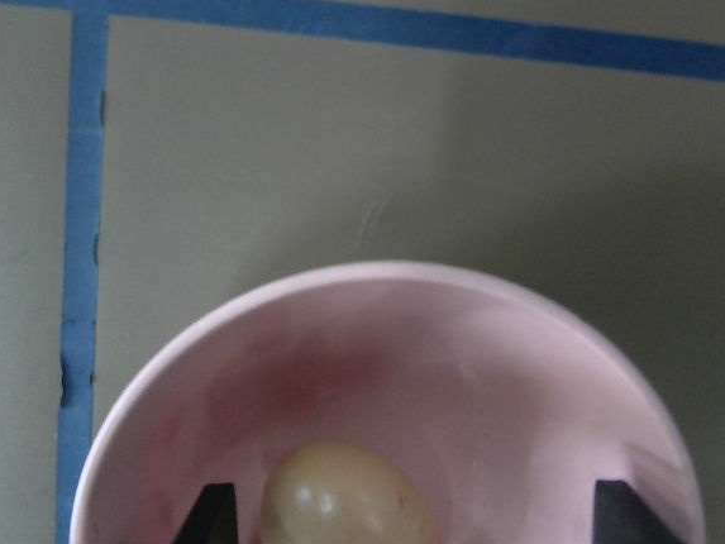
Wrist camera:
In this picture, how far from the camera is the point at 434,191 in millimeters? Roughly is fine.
165 millimeters.

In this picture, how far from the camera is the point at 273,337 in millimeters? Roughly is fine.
138 millimeters.

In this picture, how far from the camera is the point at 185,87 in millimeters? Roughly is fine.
162 millimeters.

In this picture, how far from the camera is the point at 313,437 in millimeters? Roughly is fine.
168 millimeters.

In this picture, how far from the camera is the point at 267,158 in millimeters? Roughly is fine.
164 millimeters.

